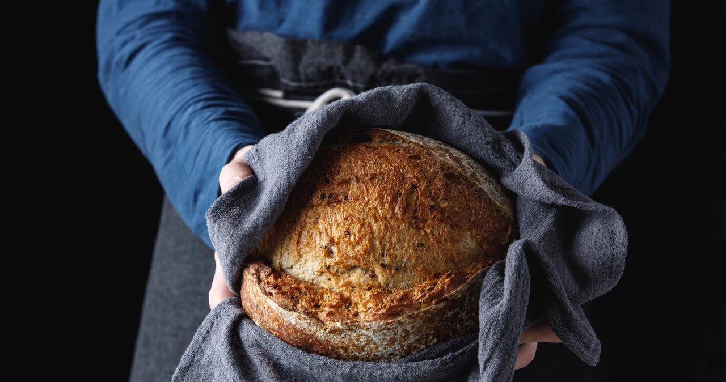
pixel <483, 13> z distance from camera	93.6cm
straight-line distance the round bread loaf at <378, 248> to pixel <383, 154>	8.7cm
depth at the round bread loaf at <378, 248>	69.7cm
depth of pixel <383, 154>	73.7cm
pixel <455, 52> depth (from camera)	94.9cm
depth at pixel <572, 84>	93.2cm
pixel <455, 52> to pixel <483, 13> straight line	5.1cm
